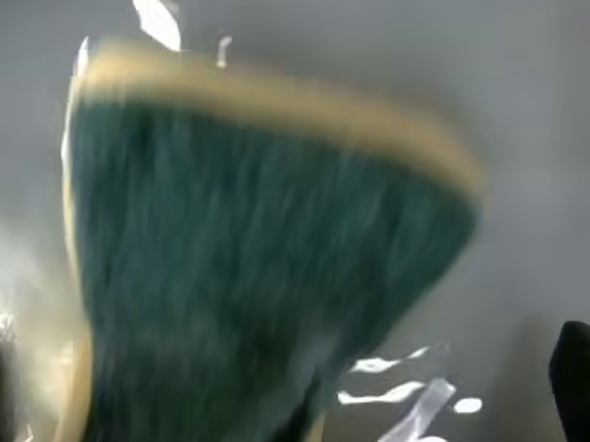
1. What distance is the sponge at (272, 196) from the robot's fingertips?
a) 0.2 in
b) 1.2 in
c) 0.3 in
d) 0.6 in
b
